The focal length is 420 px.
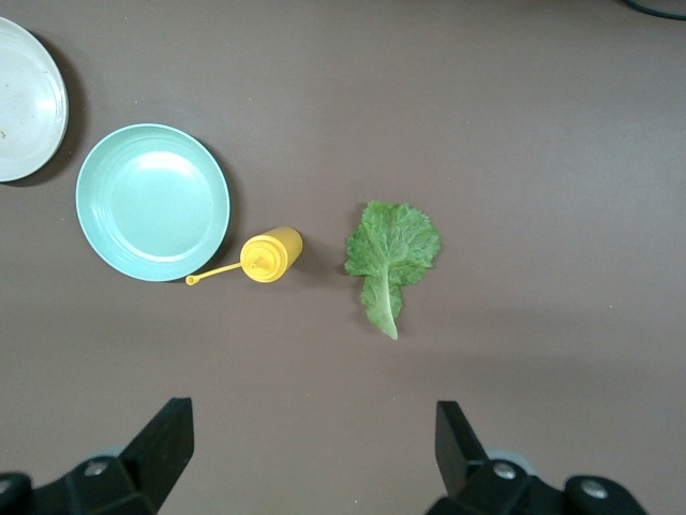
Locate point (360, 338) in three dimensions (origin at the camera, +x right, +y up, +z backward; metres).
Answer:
(0.020, -0.107, -0.565)

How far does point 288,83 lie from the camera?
20.46 inches

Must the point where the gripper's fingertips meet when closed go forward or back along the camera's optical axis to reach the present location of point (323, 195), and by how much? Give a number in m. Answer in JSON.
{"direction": "forward", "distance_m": 0.376}

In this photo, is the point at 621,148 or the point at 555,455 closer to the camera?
the point at 621,148

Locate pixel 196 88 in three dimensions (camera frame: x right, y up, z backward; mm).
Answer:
(-190, 217, -525)

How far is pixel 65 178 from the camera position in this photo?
547mm

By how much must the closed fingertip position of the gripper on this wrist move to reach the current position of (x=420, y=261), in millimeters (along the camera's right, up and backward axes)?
(107, 57, -368)

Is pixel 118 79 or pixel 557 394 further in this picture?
pixel 557 394

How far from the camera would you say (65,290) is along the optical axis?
0.57m

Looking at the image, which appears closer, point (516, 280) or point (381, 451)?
point (516, 280)

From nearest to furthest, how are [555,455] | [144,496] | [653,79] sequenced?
[144,496], [653,79], [555,455]

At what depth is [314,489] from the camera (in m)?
0.60

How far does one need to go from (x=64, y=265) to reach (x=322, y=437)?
0.43 meters

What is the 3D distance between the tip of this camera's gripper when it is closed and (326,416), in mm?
450

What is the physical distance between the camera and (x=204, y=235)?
1.777 ft

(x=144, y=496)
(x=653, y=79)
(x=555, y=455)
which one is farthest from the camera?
(x=555, y=455)

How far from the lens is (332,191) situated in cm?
53.8

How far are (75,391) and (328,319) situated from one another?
38.3 cm

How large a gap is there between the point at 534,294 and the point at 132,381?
0.57 metres

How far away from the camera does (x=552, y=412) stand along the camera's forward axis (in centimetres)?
57.0

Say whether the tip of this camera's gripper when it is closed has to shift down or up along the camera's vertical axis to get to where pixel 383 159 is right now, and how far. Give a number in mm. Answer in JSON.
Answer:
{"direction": "up", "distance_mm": 187}

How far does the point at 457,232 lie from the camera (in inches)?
21.24

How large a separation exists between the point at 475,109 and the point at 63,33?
52.9 cm

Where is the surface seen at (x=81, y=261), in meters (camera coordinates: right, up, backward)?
(-0.361, -0.003, -0.563)

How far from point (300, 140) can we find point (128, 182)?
9.16 inches

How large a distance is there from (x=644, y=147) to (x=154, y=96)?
62.3 cm

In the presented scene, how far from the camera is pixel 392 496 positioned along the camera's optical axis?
1.960ft
